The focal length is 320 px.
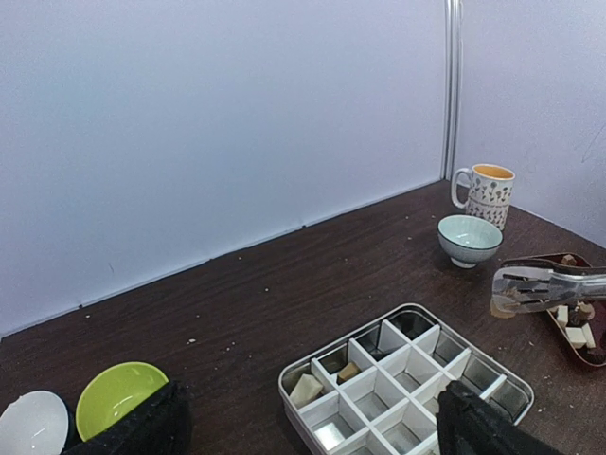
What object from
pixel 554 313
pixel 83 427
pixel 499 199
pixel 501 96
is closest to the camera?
pixel 83 427

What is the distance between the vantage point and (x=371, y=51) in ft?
1.98

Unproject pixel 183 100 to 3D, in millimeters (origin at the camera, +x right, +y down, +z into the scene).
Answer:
(-207, -219, 455)

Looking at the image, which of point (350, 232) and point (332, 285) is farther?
point (350, 232)

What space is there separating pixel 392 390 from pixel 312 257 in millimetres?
308

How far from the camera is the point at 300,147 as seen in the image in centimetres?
60.5

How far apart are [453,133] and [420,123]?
0.14 meters

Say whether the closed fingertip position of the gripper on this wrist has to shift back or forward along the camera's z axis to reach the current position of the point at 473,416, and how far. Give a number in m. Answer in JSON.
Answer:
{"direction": "back", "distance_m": 0.025}

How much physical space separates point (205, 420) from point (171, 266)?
33.2cm

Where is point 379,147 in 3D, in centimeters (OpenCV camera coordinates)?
(15.7, -20.8, 71.2)

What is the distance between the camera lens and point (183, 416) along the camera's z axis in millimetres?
87

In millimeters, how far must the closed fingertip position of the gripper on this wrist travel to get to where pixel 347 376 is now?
231

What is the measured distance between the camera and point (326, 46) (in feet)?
1.79

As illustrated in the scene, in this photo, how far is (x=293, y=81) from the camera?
1.781 ft

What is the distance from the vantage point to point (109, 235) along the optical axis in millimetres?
467

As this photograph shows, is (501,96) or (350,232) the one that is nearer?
(350,232)

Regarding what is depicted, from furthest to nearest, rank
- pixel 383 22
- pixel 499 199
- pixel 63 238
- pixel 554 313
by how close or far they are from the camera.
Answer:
pixel 383 22 > pixel 499 199 > pixel 63 238 > pixel 554 313

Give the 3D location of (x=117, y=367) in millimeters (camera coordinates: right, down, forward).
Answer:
(-212, 142, 285)

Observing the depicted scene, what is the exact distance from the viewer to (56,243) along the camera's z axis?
416mm

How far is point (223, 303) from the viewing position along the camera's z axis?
0.45 metres

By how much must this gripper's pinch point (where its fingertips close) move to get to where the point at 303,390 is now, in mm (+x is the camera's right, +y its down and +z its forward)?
(-9, 96, 193)

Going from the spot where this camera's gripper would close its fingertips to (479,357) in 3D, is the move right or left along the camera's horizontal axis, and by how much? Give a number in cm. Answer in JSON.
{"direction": "right", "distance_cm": 16.8}

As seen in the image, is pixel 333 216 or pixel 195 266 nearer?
pixel 195 266

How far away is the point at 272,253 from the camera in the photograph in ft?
1.86

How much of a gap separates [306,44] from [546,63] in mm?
549

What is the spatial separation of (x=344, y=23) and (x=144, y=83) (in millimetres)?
401

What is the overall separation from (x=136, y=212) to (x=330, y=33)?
492 millimetres
